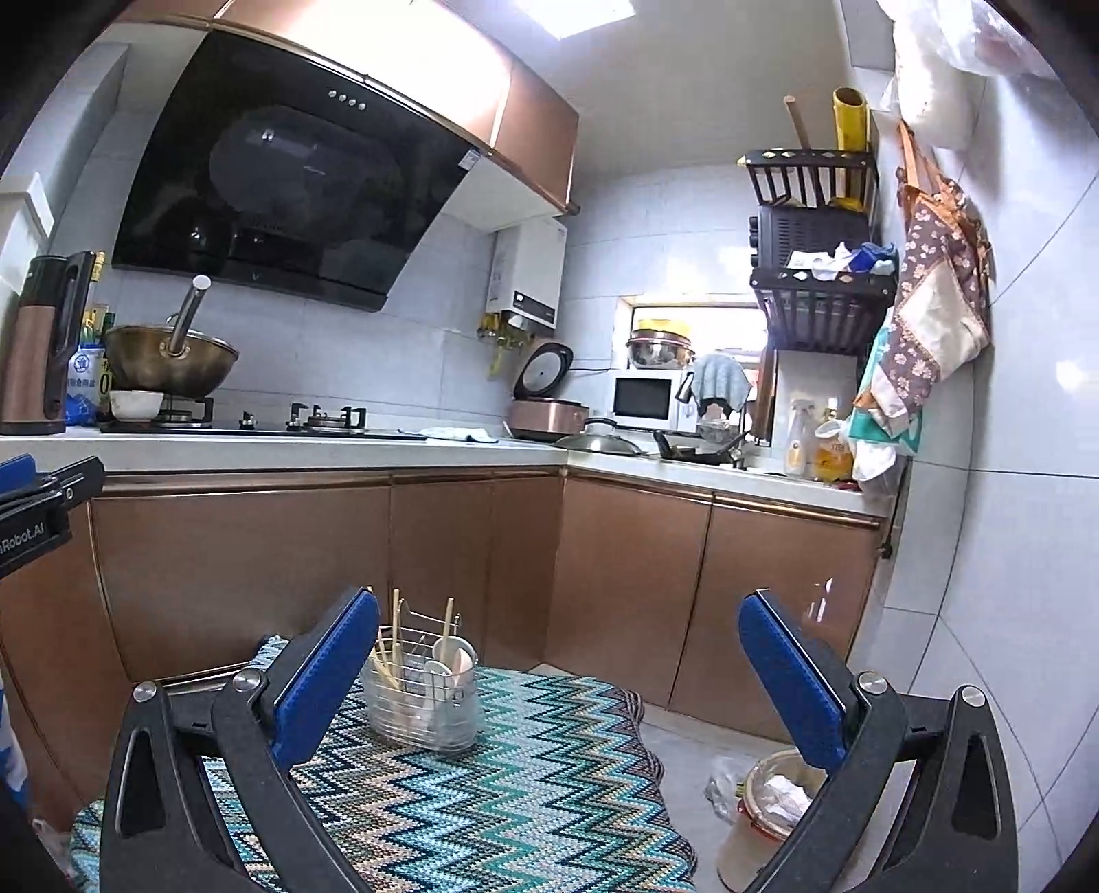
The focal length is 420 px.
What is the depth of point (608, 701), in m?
0.566
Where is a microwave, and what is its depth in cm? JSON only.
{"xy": [643, 395], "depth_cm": 168.3}
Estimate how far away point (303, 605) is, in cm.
61.9
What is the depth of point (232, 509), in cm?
49.8
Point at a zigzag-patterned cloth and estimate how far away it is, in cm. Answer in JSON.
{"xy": [555, 801], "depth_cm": 35.7}
